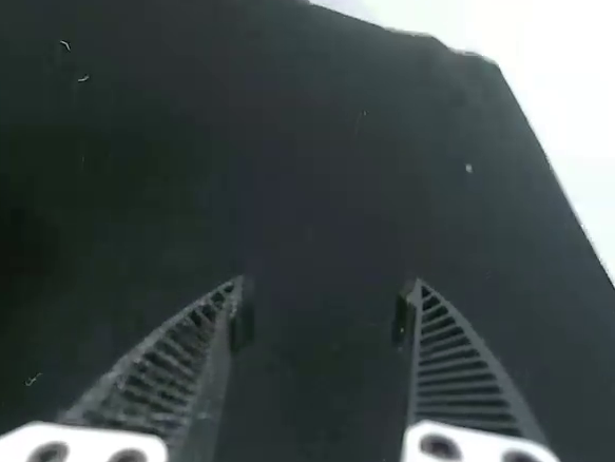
1. What's the distance to the point at x=10, y=179 from the camera position?
[a] 278 mm
[b] 576 mm
[c] 135 mm
[a]
2. I'm trying to tell which is farther from the camera, the point at x=295, y=20 or the point at x=564, y=304.
[a] the point at x=564, y=304
[b] the point at x=295, y=20
[b]
3. distance camera the point at x=191, y=210
[a] 120 mm
[b] 317 mm
[c] 195 mm
[b]
4. the depth at the point at x=293, y=264?
[a] 327 mm
[b] 180 mm
[c] 99 mm
[a]
5. Find the distance between the point at x=306, y=10 and the camera.
[a] 1066 mm
[b] 231 mm
[c] 496 mm
[c]
6. What's the 3D distance the point at x=295, y=20 to the point at x=564, y=304?
[a] 1469 mm
[b] 360 mm
[c] 2970 mm
[d] 727 mm
[b]
7. What distance is the point at x=348, y=457 from the camera at?
[a] 568 mm
[b] 132 mm
[c] 64 mm
[d] 274 mm
[d]
